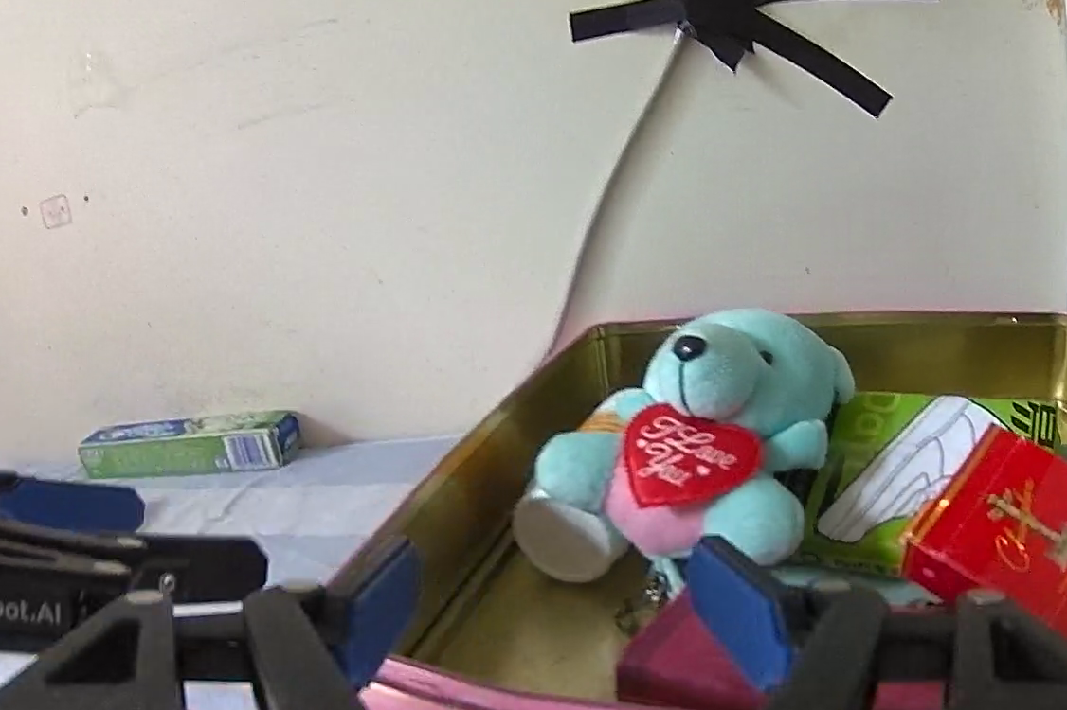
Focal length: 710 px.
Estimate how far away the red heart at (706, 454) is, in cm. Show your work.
Physical size ≈ 4.5 cm
Edges: (625, 456), (761, 453)
Apparent size = √((761 − 625)² + (456 − 453)²) = 136 px
Depth = focal length × physical size / apparent size = 710 × 4.5 / 136 = 23.5 cm
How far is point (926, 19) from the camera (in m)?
0.355
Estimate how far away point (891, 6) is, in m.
0.355
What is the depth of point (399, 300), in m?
0.452
